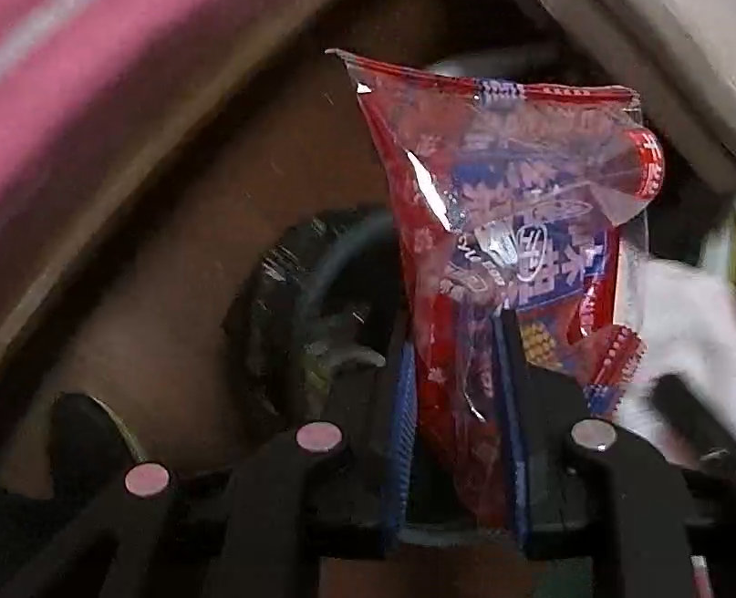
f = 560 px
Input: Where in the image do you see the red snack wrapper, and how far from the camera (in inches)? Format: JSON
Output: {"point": [505, 216], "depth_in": 5.1}
